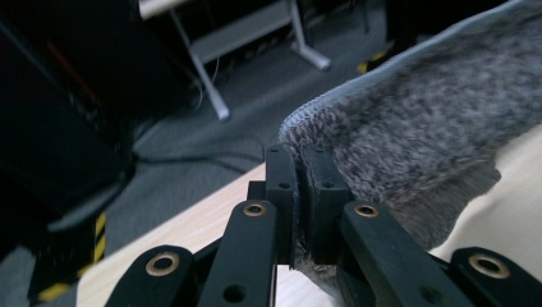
camera-to-surface at column 33, row 132 minus camera-to-surface at column 490, row 91?
[A] 0.24 meters [B] 0.11 meters [C] 1.12 meters [D] 0.52 meters
C
camera-to-surface at column 228, row 49 minus camera-to-surface at column 79, row 54?
[A] 0.52 meters [B] 0.35 meters [C] 0.77 meters [D] 0.24 meters
B
camera-to-surface at column 146, row 154 minus camera-to-surface at column 496, row 232?
[A] 2.79 meters [B] 1.50 meters [C] 5.21 meters
B
Can you estimate how far the surface at column 309, row 157 is from the surface at column 496, row 232?
[A] 0.17 meters [B] 0.34 meters
B
